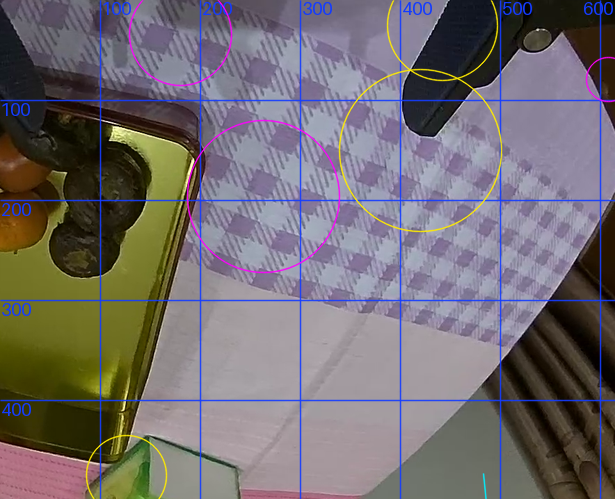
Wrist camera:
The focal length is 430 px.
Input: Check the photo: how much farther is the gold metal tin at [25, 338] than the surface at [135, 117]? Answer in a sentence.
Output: Along the optical axis, the gold metal tin at [25, 338] is offset behind the surface at [135, 117] by 8.7 cm.
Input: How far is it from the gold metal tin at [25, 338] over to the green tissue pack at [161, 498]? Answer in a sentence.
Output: As the crow flies, the gold metal tin at [25, 338] to the green tissue pack at [161, 498] is 16.0 cm.
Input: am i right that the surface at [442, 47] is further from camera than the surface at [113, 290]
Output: nope
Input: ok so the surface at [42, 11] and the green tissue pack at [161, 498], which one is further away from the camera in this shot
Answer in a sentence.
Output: From the camera's viewpoint, the farther of the surface at [42, 11] and the green tissue pack at [161, 498] is the green tissue pack at [161, 498].
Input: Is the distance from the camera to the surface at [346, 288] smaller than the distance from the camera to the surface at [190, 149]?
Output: nope
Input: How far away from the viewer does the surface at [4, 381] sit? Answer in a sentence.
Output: In camera coordinates, the surface at [4, 381] has a depth of 25.0 cm.
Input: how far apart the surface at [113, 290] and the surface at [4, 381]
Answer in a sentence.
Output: The surface at [4, 381] lies at a distance from the surface at [113, 290] of about 13.4 cm.
